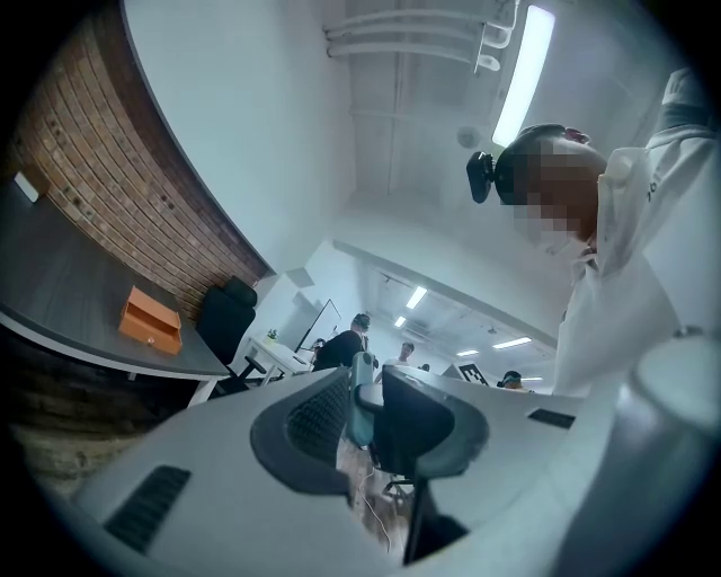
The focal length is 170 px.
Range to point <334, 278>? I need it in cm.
299.9 cm.
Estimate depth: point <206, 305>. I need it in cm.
98.0 cm.
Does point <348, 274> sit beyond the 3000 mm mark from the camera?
Yes.
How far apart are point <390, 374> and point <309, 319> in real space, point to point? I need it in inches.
109.2 in.
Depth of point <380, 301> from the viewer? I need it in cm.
519.6 cm.
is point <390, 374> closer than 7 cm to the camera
No.
